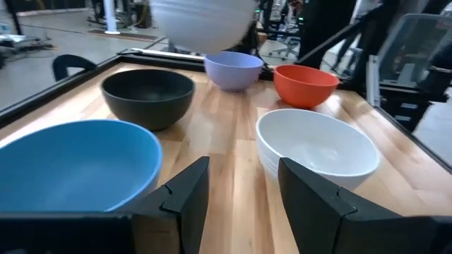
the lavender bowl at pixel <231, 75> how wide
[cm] 13.0 cm
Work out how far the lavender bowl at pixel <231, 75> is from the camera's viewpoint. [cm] 52.2 cm
